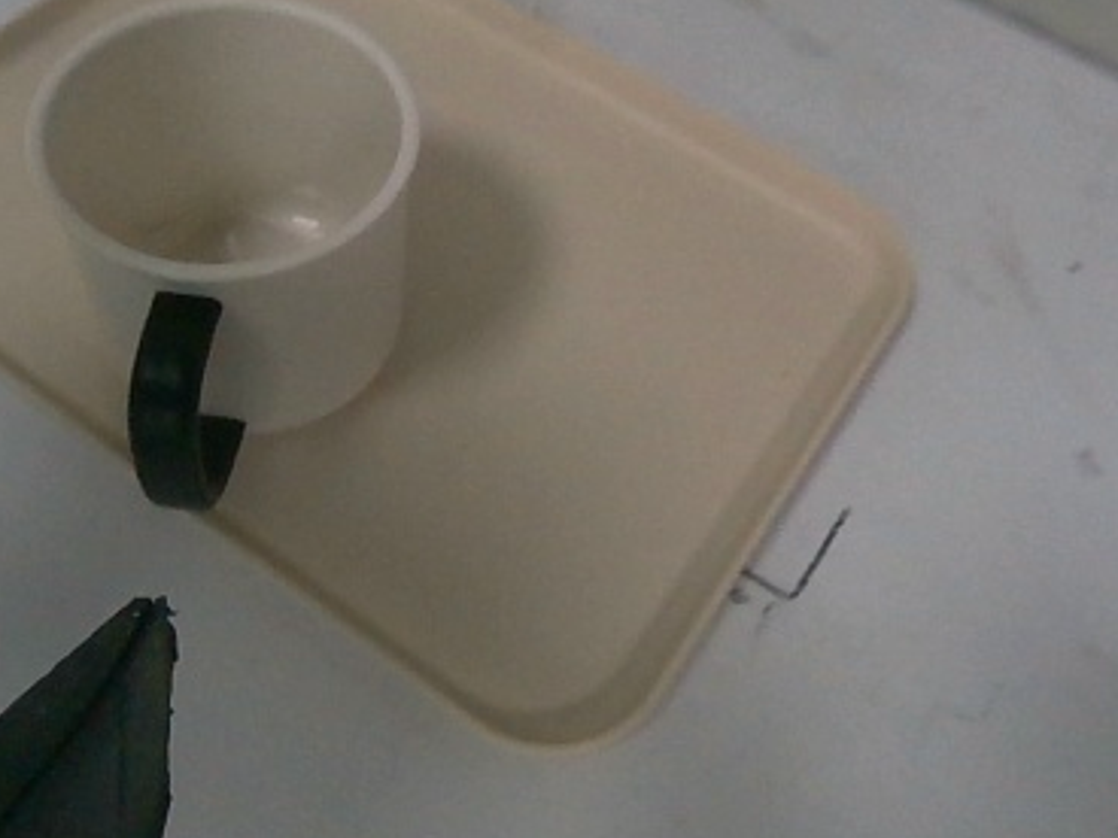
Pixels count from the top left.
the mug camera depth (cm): 36
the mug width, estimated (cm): 8
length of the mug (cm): 12
